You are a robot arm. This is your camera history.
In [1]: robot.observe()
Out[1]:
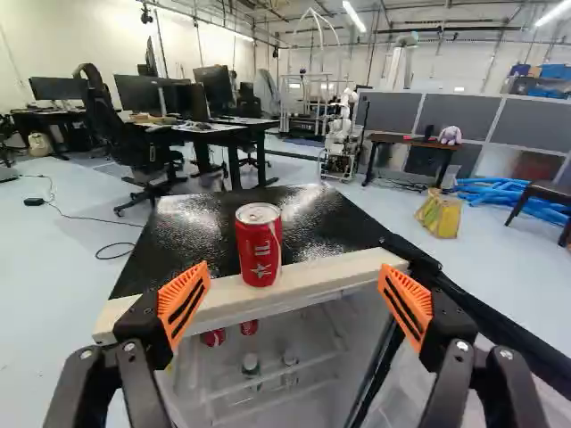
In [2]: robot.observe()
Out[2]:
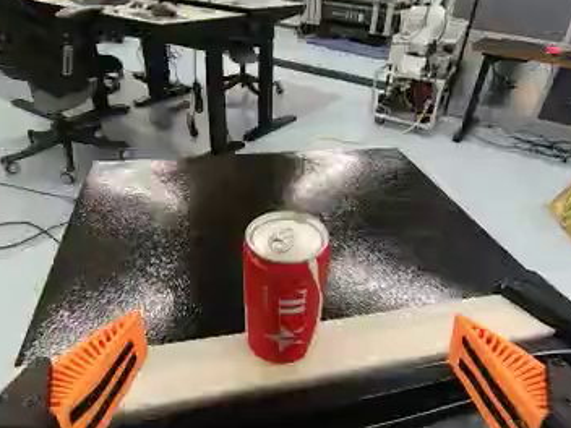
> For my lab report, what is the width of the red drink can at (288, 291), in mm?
Around 52 mm, I'd say.
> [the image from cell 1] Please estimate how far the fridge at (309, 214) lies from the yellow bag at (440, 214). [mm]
About 1886 mm apart.
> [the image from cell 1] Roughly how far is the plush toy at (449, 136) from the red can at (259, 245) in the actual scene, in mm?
I'd say 3189 mm.
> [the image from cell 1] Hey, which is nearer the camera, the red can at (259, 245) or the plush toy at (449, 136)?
Pretty sure it's the red can.
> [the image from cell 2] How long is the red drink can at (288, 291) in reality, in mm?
Roughly 111 mm.
